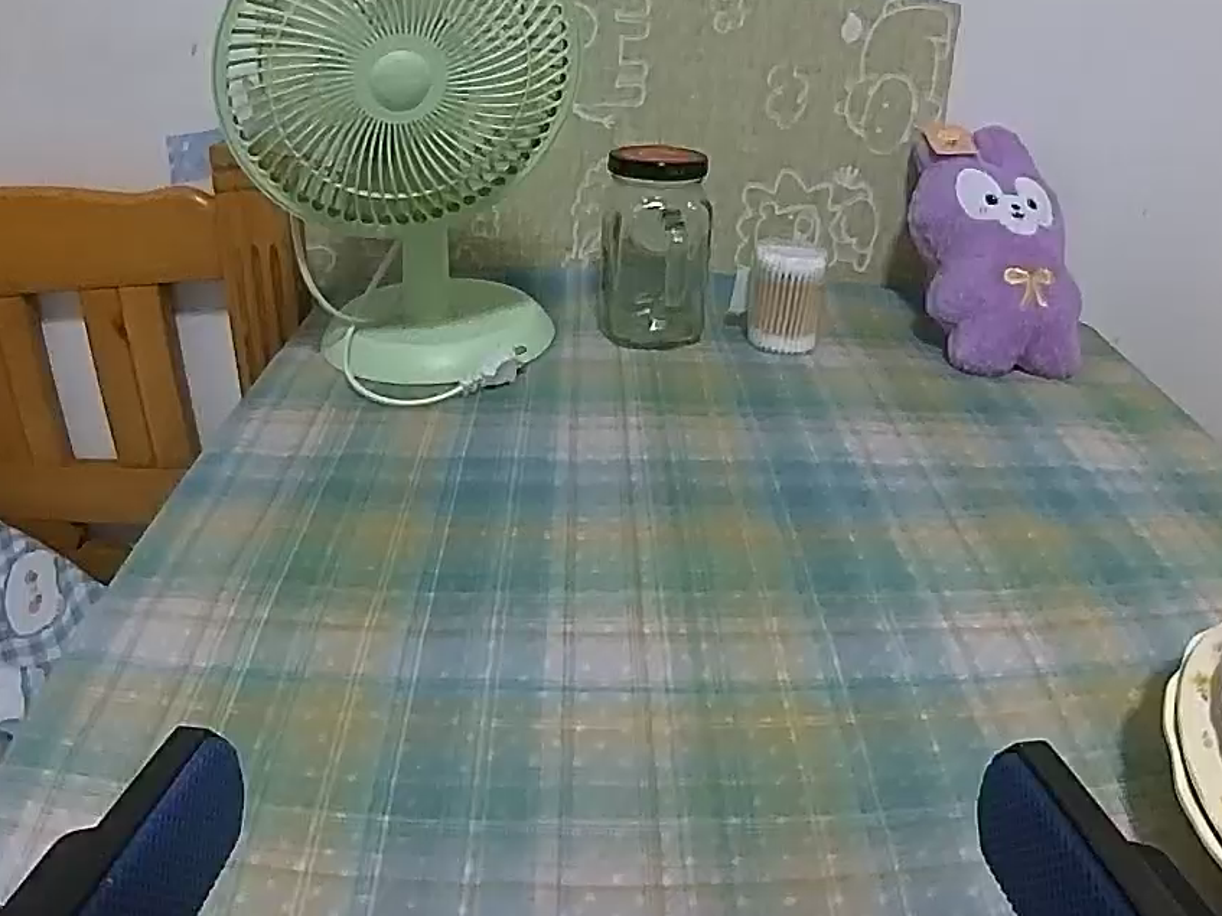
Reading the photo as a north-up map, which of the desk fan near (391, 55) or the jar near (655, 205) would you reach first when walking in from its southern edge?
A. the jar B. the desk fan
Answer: A. the jar
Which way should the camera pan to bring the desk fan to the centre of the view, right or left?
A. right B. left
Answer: B. left
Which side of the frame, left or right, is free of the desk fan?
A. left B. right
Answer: B. right
